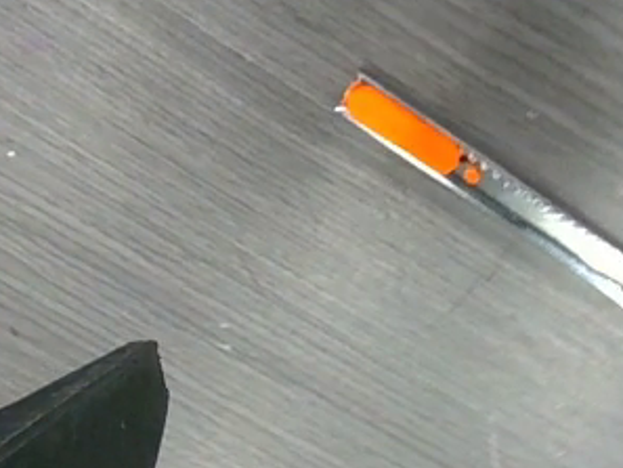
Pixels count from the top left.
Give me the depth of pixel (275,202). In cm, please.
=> 20.7 cm.
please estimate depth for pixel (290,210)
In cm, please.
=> 20.7 cm.
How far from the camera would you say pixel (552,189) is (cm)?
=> 19.2 cm.
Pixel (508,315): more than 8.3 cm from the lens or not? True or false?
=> True.
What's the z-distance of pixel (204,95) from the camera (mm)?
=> 201 mm.
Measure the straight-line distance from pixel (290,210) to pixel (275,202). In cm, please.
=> 0.4 cm.
